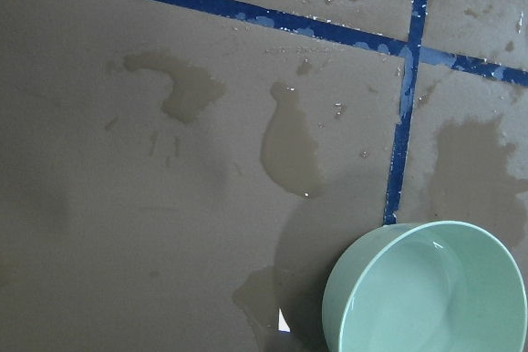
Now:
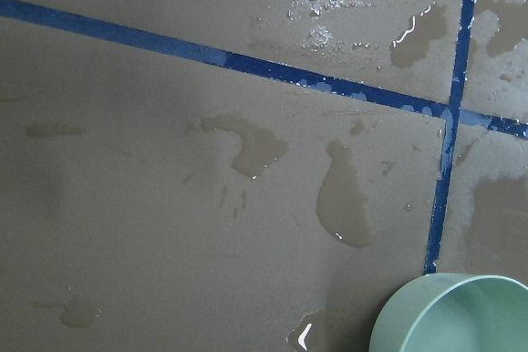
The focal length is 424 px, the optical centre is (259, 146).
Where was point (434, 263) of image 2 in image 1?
[394, 214]
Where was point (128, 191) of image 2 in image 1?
[42, 138]
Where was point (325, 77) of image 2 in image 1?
[267, 11]
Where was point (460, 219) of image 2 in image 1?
[422, 167]
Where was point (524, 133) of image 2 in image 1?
[493, 74]
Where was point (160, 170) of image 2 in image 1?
[78, 115]
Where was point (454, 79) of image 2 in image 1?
[413, 14]
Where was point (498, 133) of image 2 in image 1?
[463, 74]
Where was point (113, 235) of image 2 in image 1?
[27, 187]
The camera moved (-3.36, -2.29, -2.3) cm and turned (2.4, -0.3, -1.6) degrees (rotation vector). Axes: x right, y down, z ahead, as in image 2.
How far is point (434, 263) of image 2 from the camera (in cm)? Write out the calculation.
Same point in image 1: (394, 214)
Lens distortion: small
With the camera's turn undone = (394, 214) rotated by (-2.4, 0.3, 1.6) degrees = (395, 236)
Parallax in x = 395 − 434 = -39 px
Pixels from centre = 395 − 259 = 136 px
Depth = (focal length × move right − pixels from centre × move ahead) ÷ parallax = (424 × (-3.36) − 136 × (-2.3)) ÷ (-39) = (-1424.64 − (-312.8)) ÷ (-39) = -1111.84 ÷ (-39) = 28.5 cm
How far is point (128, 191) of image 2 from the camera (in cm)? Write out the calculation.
Same point in image 1: (42, 138)
Lens distortion: small
With the camera's turn undone = (42, 138) rotated by (-2.4, 0.3, 1.6) degrees = (45, 150)
Parallax in x = 45 − 128 = -83 px
Pixels from centre = 45 − 259 = -214 px
Depth = (focal length × move right − pixels from centre × move ahead) ÷ parallax = (424 × (-3.36) − (-214) × (-2.3)) ÷ (-83) = (-1424.64 − 492.2) ÷ (-83) = -1916.84 ÷ (-83) = 23.1 cm
